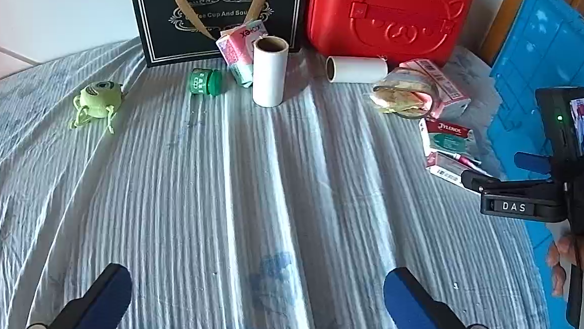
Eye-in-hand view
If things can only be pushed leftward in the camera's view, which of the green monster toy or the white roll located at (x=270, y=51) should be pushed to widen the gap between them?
The green monster toy
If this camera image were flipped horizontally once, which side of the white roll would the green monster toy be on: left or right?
Right
